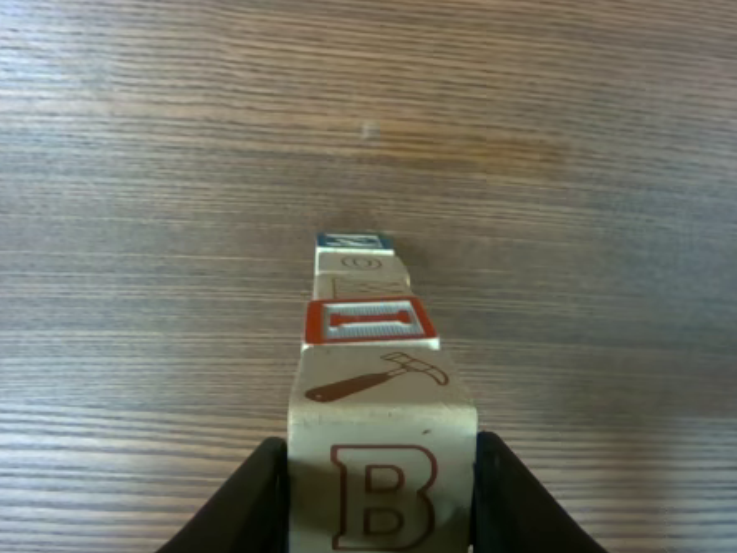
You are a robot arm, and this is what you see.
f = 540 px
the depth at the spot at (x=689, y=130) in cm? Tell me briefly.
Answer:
Roughly 22.8 centimetres from the viewpoint.
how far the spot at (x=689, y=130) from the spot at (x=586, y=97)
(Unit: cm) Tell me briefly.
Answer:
The distance is about 5.0 centimetres.
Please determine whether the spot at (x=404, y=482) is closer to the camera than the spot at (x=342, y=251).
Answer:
Yes.
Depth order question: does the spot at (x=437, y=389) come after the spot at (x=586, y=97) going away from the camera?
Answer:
No.
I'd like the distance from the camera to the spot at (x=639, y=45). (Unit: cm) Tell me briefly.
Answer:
Looks like 21.7 centimetres.
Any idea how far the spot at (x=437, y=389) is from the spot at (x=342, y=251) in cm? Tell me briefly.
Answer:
~11.6 centimetres
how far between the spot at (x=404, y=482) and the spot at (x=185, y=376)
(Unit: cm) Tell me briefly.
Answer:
Close to 17.7 centimetres.
